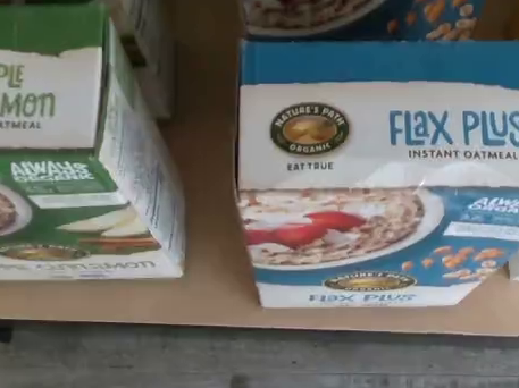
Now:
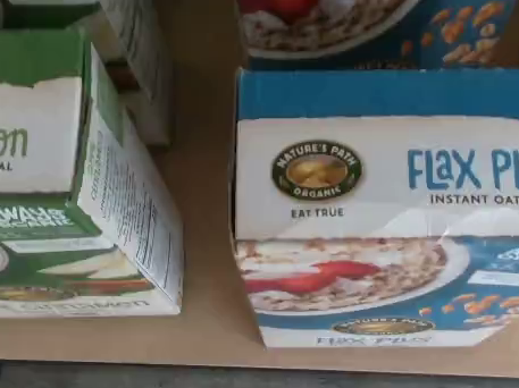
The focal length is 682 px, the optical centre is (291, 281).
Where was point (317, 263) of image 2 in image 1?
[310, 214]
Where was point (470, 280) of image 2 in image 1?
[446, 232]
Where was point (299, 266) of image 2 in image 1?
[294, 216]
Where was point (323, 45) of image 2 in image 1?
[315, 23]
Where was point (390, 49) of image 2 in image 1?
[377, 29]
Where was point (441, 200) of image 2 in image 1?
[418, 154]
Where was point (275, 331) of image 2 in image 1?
[271, 288]
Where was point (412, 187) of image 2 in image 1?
[393, 144]
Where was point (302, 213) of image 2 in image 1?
[297, 167]
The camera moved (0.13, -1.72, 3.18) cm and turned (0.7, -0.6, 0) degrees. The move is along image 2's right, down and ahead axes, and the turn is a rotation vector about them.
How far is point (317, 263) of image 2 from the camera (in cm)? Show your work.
Same point in image 1: (310, 214)
Lens distortion: small
Without the rotation = (310, 214) rotated by (-0.7, 0.6, 0) degrees = (317, 222)
Shift in y = 222 − 263 = -41 px
Pixels from centre = 222 − 281 = -59 px
Depth = (focal length × move down − pixels from centre × move ahead) ÷ shift = (682 × (-1.72) − (-59) × 3.18) ÷ (-41) = (-1173.04 − (-187.62)) ÷ (-41) = -985.42 ÷ (-41) = 24.0 cm
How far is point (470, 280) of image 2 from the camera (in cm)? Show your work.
Same point in image 1: (446, 232)
Lens distortion: small
Without the rotation = (446, 232) rotated by (-0.7, 0.6, 0) degrees = (453, 240)
Shift in y = 240 − 280 = -40 px
Pixels from centre = 240 − 281 = -41 px
Depth = (focal length × move down − pixels from centre × move ahead) ÷ shift = (682 × (-1.72) − (-41) × 3.18) ÷ (-40) = (-1173.04 − (-130.38)) ÷ (-40) = -1042.66 ÷ (-40) = 26.1 cm
